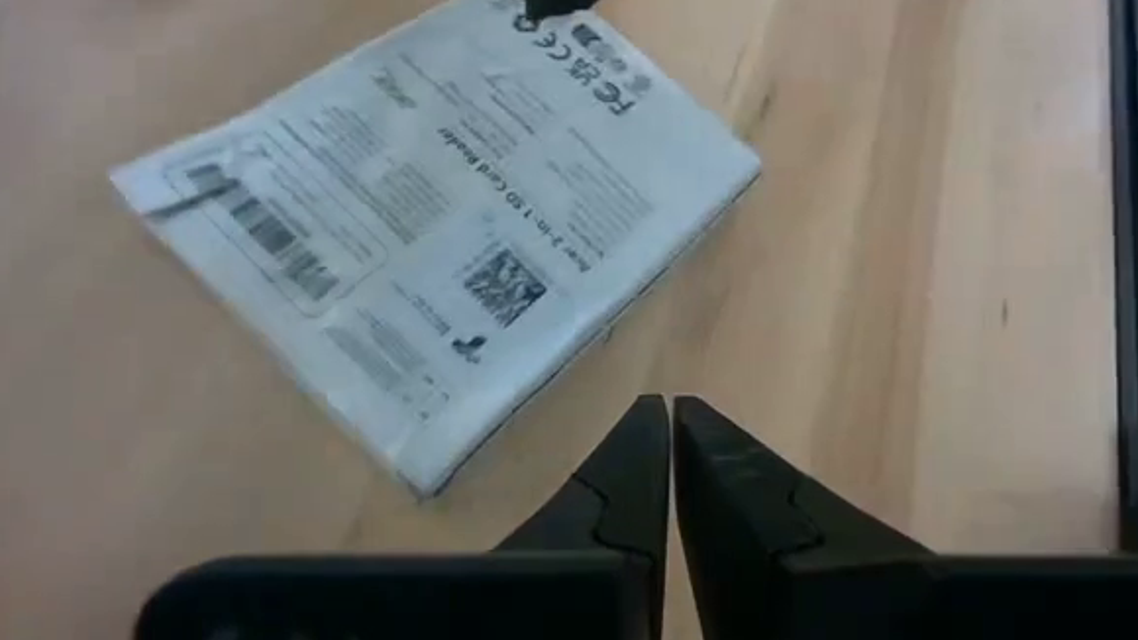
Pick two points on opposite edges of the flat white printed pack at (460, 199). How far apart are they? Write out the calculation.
True size ~ 8.5 cm
Edge pixels: (328, 65), (595, 336)
Size in the image = sqrt((595 - 328)**2 + (336 - 65)**2) = 380 px
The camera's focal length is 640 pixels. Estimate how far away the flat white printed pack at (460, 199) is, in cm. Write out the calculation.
Depth = focal length * true size / size in the image = 640 * 8.5 / 380 = 14.3 cm
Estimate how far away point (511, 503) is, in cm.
13.5
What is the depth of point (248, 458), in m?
0.125
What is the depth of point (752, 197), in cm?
18.3
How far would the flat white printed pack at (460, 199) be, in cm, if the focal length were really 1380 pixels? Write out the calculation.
Depth = focal length * true size / size in the image = 1380 * 8.5 / 380 = 30.9 cm
